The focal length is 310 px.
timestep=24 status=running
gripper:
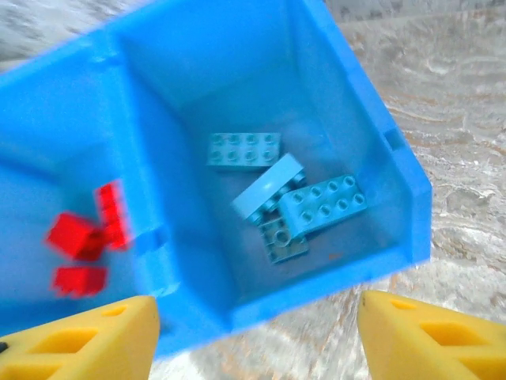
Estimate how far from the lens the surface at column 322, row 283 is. 20.6 centimeters
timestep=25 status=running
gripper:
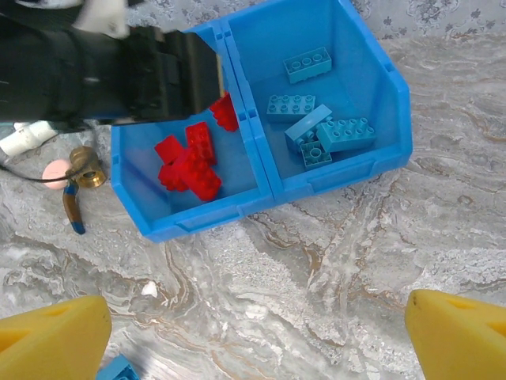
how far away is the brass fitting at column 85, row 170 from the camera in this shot 43.2 centimeters
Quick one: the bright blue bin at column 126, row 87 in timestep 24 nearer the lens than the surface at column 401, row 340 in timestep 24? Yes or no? no
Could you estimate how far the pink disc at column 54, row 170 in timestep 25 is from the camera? 46.7 centimeters
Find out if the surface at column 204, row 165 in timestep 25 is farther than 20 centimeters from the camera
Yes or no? yes
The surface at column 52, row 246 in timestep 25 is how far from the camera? 43.1 centimeters
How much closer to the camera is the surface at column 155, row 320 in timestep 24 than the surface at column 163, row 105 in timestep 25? 11.7 centimeters
